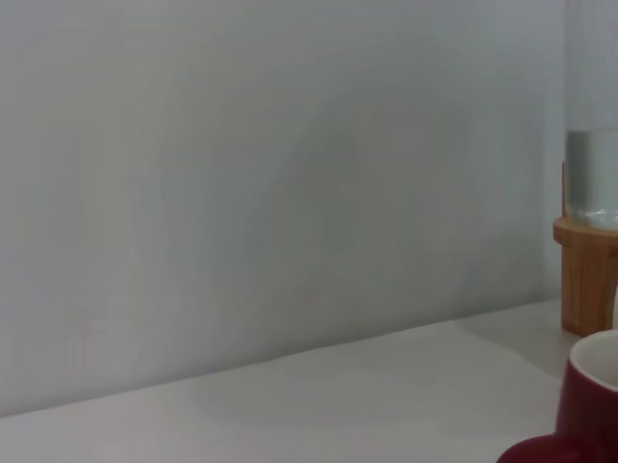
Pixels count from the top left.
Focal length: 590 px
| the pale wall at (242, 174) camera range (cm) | 45 |
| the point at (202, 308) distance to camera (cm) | 45 |
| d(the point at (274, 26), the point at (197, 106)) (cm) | 8 |
